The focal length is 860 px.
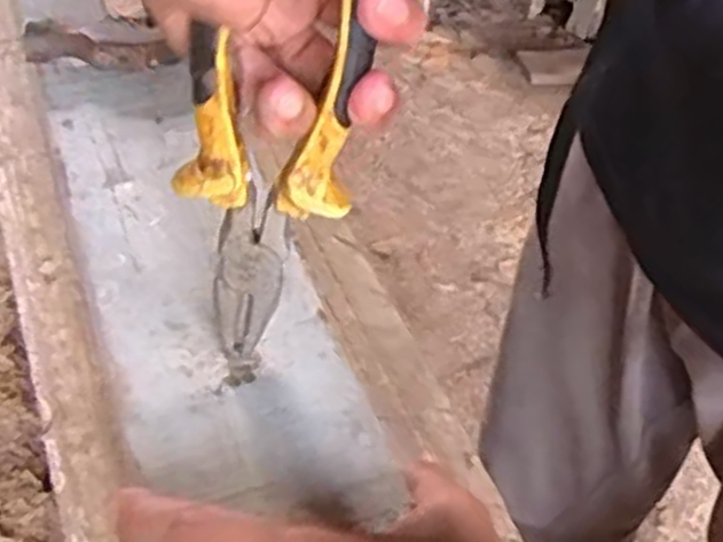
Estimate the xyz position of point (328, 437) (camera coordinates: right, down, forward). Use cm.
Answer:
(-1.3, 6.6, 36.5)

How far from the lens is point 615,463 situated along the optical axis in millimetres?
667

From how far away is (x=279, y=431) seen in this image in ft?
1.187

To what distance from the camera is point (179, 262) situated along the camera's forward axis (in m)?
0.407

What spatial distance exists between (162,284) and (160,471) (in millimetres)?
90

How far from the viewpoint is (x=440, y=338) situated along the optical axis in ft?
4.946

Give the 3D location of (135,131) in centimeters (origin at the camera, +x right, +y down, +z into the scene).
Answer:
(-12.2, -7.6, 46.2)

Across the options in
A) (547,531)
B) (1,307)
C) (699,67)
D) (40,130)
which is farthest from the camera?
(547,531)

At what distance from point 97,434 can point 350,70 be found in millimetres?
214

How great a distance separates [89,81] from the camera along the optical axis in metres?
0.479

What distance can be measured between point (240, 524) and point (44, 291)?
0.206 metres

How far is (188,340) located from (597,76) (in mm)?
230

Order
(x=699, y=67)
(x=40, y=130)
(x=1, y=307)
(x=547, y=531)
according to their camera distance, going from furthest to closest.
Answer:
(x=547, y=531)
(x=1, y=307)
(x=40, y=130)
(x=699, y=67)

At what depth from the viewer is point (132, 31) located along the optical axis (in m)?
0.483

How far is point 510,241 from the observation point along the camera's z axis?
65.85 inches

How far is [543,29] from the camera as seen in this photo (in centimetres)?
229.4

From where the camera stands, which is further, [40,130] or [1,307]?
[1,307]

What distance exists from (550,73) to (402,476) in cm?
181.6

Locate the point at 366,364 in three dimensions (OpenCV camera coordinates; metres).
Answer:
(0.003, 0.046, 0.447)

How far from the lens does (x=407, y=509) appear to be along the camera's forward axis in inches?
13.62

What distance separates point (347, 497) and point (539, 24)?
2.146 m

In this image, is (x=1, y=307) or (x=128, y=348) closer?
(x=128, y=348)
